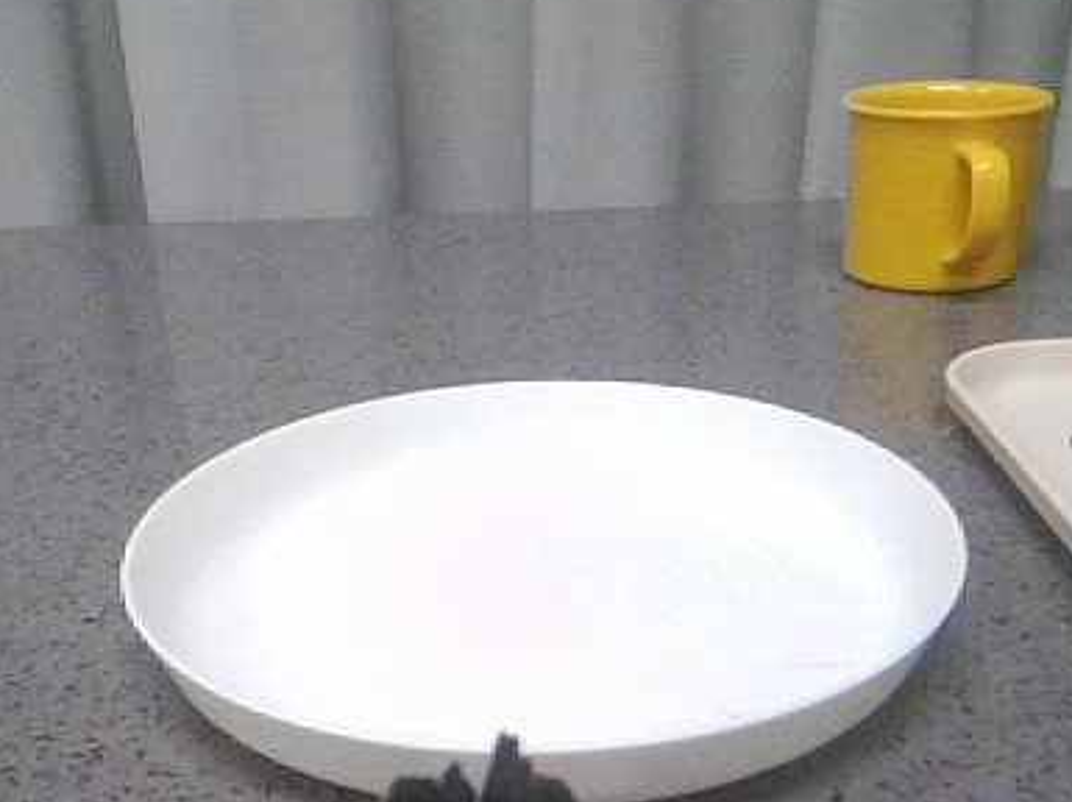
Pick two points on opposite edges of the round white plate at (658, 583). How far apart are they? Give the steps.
True size ≈ 17.1 cm
Edges: (123, 594), (956, 594)
Apparent size = 956 - 123 = 833 px
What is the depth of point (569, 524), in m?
0.35
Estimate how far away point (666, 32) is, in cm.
67.6
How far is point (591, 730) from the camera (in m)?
0.27
